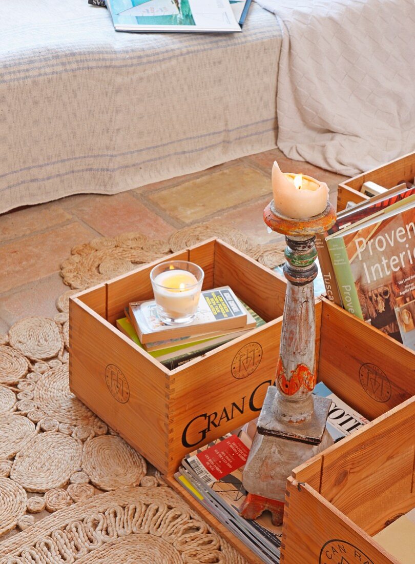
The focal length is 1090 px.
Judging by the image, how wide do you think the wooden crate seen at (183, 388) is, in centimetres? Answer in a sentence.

From the image, the width of the wooden crate seen at (183, 388) is estimated at 31.2 cm.

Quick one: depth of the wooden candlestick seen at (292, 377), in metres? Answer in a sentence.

Along the camera's viewing axis, the wooden candlestick seen at (292, 377) is 1.369 m out.

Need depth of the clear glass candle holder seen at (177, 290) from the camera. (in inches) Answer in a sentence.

Looking through the camera, the clear glass candle holder seen at (177, 290) is about 61.0 in away.

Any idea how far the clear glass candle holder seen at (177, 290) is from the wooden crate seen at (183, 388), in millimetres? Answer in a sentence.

distance from the clear glass candle holder seen at (177, 290) to the wooden crate seen at (183, 388) is roughly 161 mm

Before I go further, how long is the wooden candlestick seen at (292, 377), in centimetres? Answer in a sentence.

The maximum extent of the wooden candlestick seen at (292, 377) is roughly 39.4 cm.

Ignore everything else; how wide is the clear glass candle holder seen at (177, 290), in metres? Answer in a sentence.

A grasp on the clear glass candle holder seen at (177, 290) requires a jaw opening of about 0.069 m.

